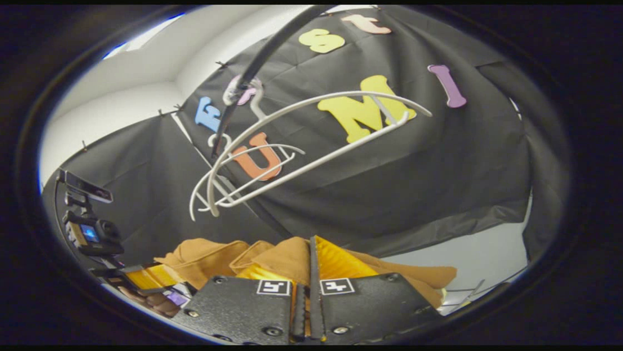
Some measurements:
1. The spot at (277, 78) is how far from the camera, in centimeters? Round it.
about 67 centimeters
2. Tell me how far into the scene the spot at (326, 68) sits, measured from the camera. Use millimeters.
about 588 millimeters
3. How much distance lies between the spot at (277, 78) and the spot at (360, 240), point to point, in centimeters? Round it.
about 133 centimeters
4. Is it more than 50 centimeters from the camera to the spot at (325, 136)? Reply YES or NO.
YES
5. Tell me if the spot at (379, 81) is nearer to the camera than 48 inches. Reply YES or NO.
YES
